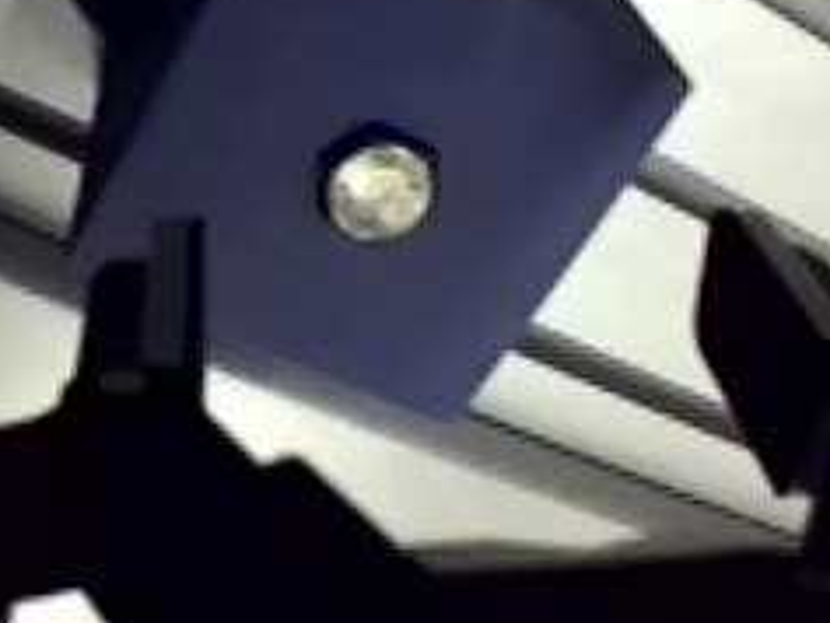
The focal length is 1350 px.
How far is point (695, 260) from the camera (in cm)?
29.8
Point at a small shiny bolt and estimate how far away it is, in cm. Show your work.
Location: (383, 176)
Edges: (323, 189), (432, 189)
Apparent size = 432 − 323 = 109 px
Actual size ≈ 1.7 cm
Depth = focal length × actual size / apparent size = 1350 × 1.7 / 109 = 21.1 cm
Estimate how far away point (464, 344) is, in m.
0.222
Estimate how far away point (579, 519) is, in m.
0.319
